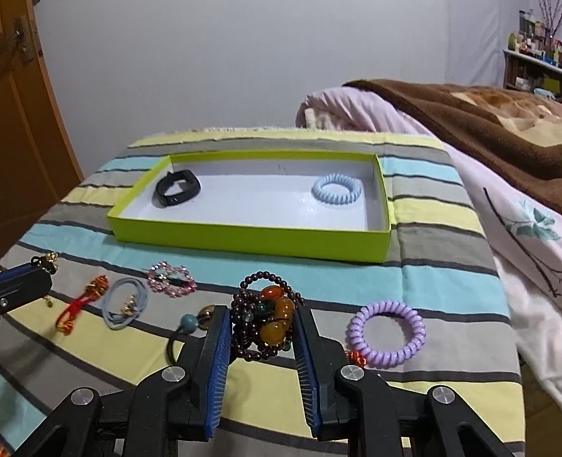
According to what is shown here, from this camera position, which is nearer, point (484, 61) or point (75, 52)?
point (75, 52)

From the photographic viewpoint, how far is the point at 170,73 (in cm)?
115.1

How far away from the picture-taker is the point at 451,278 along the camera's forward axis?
0.224 m

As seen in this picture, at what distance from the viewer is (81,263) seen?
0.906ft

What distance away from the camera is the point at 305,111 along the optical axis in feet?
2.530

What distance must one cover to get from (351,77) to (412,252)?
4.619 feet

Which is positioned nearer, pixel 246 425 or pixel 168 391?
pixel 168 391

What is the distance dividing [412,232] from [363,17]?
1441 millimetres

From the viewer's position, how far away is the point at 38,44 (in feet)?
2.076

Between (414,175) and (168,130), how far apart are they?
1.236 metres

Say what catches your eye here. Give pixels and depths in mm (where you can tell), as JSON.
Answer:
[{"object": "lilac spiral hair tie", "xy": [387, 335]}, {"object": "dark-red bead bracelet", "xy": [261, 323]}, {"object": "pink rhinestone hair clip", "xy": [169, 280], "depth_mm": 248}, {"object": "brown blanket", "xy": [557, 139]}, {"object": "grey-blue hair elastic", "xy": [126, 310], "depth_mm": 223}]

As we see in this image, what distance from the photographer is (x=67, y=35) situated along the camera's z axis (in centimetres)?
87.1

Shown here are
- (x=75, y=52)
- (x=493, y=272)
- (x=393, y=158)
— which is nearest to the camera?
(x=493, y=272)

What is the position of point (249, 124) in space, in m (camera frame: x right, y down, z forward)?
(-0.146, -0.500, 1.403)

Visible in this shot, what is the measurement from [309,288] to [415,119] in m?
0.528

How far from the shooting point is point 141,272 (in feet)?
0.856

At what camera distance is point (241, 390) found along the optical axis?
17.2 cm

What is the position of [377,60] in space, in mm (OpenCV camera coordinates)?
(519, -881, 1364)
